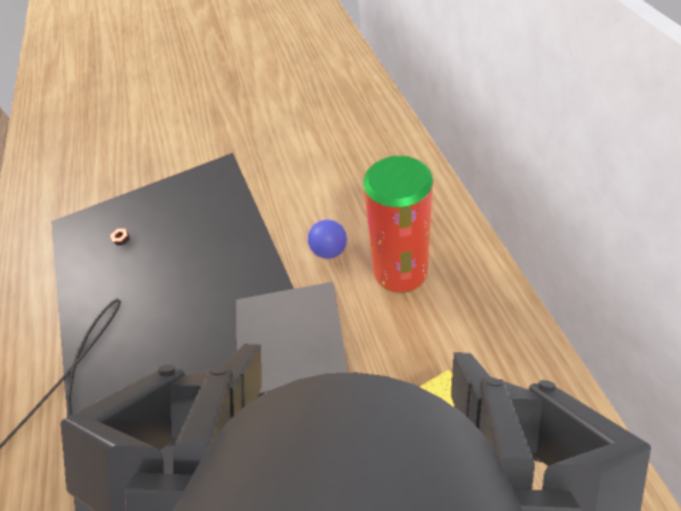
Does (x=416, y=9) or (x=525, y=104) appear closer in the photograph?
(x=525, y=104)

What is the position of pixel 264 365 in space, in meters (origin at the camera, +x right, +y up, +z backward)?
(-0.067, -0.098, -0.411)

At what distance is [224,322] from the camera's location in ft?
1.457

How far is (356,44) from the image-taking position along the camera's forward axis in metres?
0.688

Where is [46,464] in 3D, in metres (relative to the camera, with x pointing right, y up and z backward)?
(-0.244, -0.174, -0.392)

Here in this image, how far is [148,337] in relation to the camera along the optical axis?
0.446 m

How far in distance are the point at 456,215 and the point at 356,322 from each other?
16.1cm

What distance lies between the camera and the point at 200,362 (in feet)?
1.391

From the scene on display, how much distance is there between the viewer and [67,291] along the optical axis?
0.489m

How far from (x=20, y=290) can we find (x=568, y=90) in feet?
2.235

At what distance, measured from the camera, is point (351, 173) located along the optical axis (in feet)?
1.766

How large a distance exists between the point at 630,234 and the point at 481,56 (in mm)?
389

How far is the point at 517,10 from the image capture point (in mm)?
628

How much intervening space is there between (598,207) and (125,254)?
58.3 centimetres

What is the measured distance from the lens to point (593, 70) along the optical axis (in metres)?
0.526
